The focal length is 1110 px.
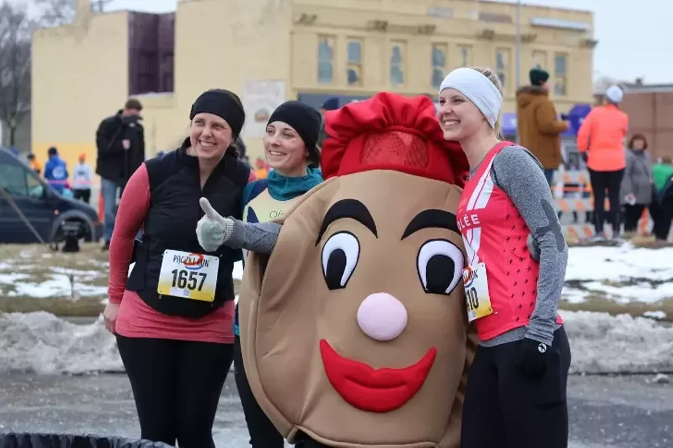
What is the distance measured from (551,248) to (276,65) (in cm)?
3760

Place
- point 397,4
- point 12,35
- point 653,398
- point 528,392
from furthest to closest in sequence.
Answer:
point 12,35 → point 397,4 → point 653,398 → point 528,392

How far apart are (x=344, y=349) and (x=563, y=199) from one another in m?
13.1

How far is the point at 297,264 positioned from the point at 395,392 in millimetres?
599

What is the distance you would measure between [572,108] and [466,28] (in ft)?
18.1

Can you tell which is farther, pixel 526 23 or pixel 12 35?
pixel 12 35

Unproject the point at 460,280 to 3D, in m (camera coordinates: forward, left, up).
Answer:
(3.94, -0.44, -0.20)

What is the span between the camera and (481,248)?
366 cm

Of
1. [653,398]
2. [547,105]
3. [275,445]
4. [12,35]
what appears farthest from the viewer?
[12,35]

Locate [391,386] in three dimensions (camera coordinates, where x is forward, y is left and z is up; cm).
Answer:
(387, -19, -57)

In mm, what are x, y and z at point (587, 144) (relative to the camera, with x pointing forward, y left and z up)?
(12891, -2921, 924)

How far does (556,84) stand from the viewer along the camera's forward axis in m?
47.7

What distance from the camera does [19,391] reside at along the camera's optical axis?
7.28 meters

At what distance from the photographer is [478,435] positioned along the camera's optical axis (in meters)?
3.66

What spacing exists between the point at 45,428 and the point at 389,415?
3082mm

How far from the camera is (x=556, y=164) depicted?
12062 mm

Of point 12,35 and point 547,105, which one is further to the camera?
point 12,35

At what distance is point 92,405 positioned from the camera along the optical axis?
22.6 ft

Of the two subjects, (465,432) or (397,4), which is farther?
(397,4)

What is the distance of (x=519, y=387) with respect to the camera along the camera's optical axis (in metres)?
3.54

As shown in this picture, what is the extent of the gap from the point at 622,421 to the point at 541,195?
3445 mm

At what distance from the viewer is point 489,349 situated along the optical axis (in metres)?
3.65

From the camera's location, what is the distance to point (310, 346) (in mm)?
4004
